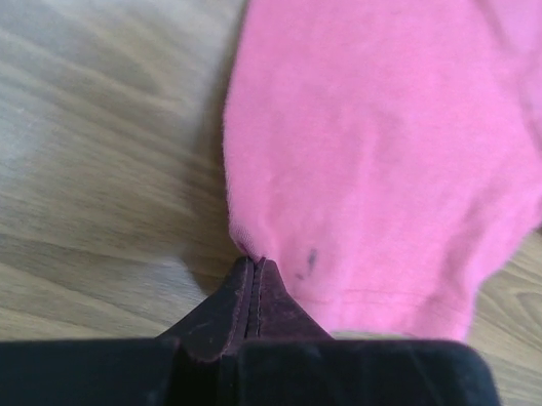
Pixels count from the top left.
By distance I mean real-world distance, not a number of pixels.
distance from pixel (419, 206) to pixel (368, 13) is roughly 3.5in
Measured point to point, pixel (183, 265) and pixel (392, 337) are 4.9in apart.
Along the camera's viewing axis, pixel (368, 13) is 5.9in out.
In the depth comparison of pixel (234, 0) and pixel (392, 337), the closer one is pixel (234, 0).
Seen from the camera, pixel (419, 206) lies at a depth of 7.6in.
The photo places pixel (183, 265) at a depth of 6.3in.
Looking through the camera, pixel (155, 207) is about 5.8in away.
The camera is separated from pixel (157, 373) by 1.4in.
